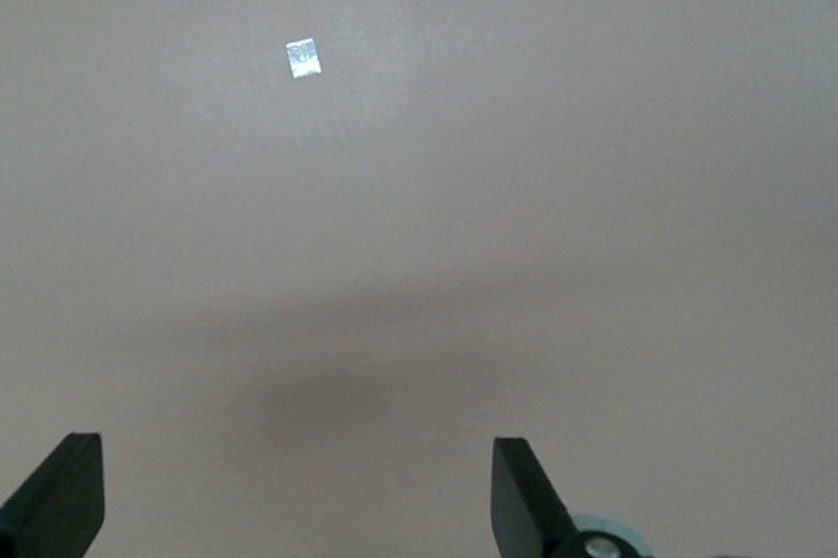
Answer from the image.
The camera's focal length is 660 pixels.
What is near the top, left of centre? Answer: It is a small, shiny, silvery-white square, like a tag or a bit of foil.
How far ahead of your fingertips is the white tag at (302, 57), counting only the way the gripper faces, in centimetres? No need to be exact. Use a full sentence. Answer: The forward distance from the fingertips along the gripper's axis to the white tag at (302, 57) is 42 cm.
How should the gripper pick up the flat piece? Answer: Pinch it gently by its edges.
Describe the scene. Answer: A plain greyish-beige surface fills most of the view, with soft, blurry shadows across its middle. Apart from one small shiny piece, the surface looks empty. Two dark gripper fingers reach in from the bottom edge.
